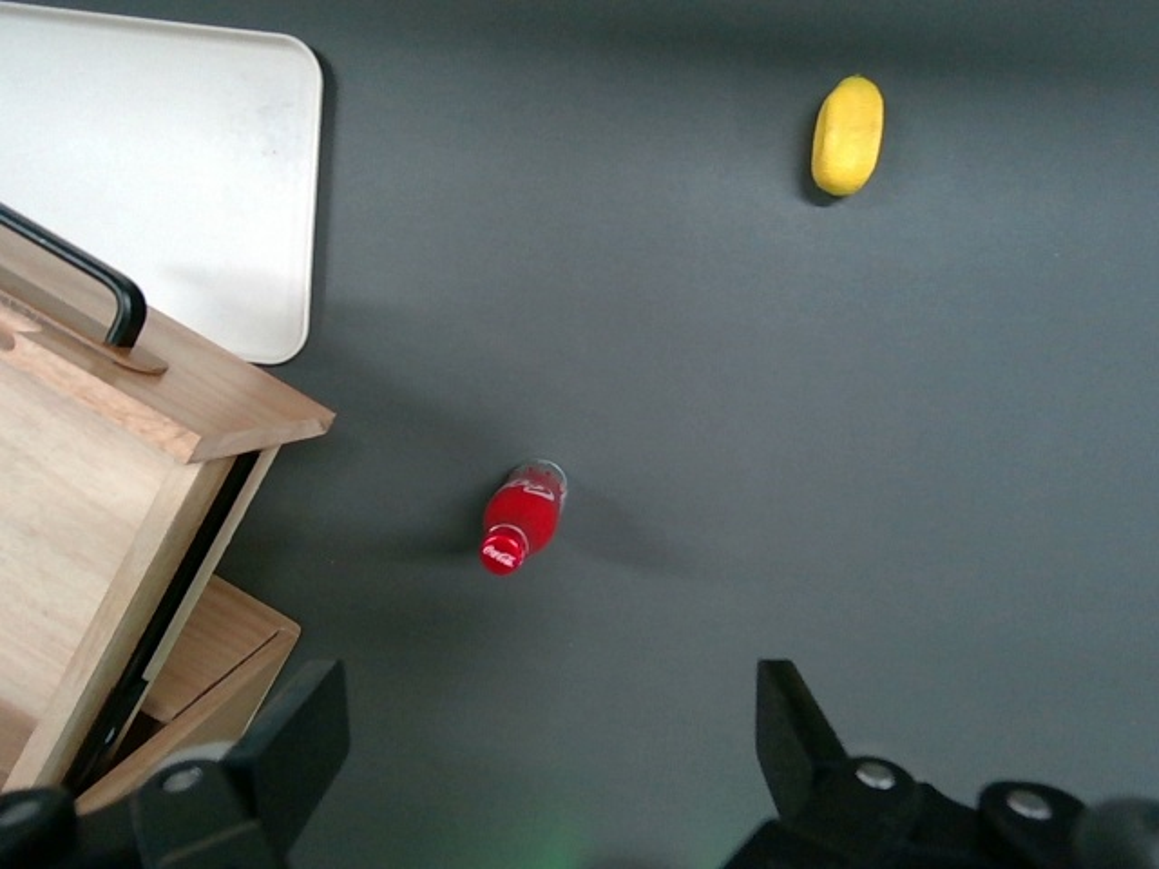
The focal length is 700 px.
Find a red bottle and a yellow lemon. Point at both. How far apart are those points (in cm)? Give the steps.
Red bottle: pixel (520, 516), depth ≈ 48.1 cm
Yellow lemon: pixel (852, 122), depth ≈ 52.3 cm
Difference in the image plane ≈ 38.2 cm
Depth difference = 52.3 − 48.1 = 4.2 cm
Straight-line distance = √(difference in the image plane² + depth difference²) = √(38.2² + 4.2²) = 38.4 cm
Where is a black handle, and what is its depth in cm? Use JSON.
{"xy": [122, 334], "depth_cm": 33.2}
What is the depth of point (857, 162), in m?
0.526
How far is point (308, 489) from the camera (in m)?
0.633
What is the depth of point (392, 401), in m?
0.618
